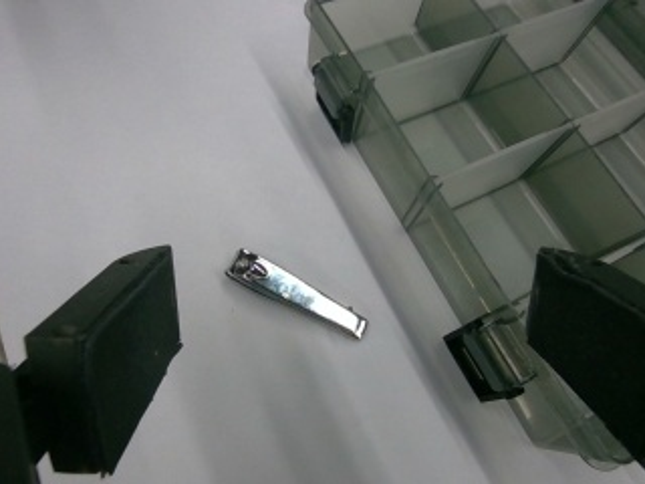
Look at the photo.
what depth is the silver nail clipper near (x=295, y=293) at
Looks like 16.5 centimetres.
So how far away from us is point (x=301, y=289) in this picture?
Close to 16.6 centimetres.
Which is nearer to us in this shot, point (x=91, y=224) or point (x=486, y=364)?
Point (x=486, y=364) is closer to the camera.
